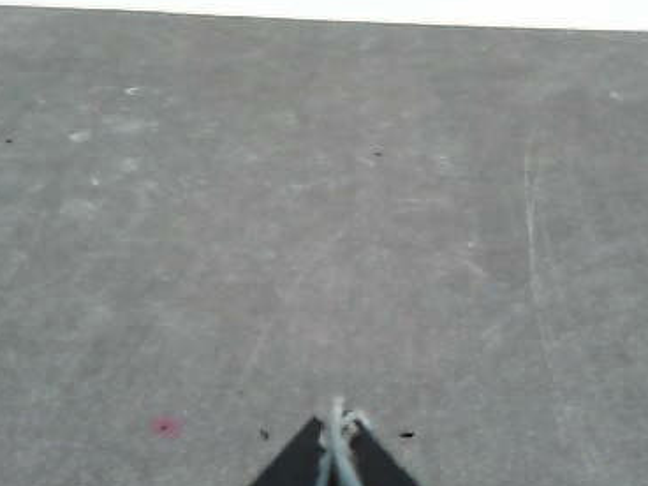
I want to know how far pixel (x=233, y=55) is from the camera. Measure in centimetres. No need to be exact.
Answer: It's 65 centimetres away.
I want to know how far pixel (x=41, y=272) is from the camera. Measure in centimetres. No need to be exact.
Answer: It's 38 centimetres away.
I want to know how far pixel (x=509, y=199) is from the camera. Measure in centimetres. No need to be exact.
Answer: It's 46 centimetres away.
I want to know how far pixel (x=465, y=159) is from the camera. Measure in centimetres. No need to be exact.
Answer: It's 50 centimetres away.
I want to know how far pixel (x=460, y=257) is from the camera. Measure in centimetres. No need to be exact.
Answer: It's 40 centimetres away.
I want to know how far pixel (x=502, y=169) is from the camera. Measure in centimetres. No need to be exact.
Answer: It's 49 centimetres away.
